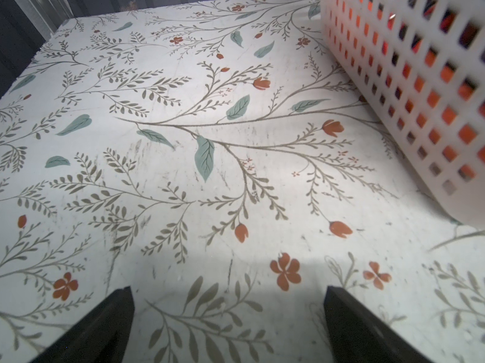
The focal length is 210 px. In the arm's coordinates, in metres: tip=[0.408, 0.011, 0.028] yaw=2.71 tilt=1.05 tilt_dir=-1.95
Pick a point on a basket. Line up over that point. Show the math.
Basket: at (428, 56)
Going straight down, the gripper lands at: (229, 301)
Gap right in the picture ≈ 0.094 m
Gap up in the picture ≈ 0.082 m
Picture right, in the arm's axes = (cos(yaw), sin(yaw)) = (cos(2.71), sin(2.71)) = (-0.908, 0.418)
Picture up, in the arm's axes = (-sin(yaw), cos(yaw)) = (-0.418, -0.908)
Move = gap right · picture right + gap up · picture up = 0.094 · (-0.908, 0.418) + 0.082 · (-0.418, -0.908) = (-0.120, -0.035) m
New position = tip + move = (0.408, 0.011) + (-0.120, -0.035) = (0.288, -0.024) m
Distance to move = √((-0.120)² + (-0.035)²) = 0.125 m
Already lined up (within 0.02 m)? 0.125 ≥ 0.02, so no
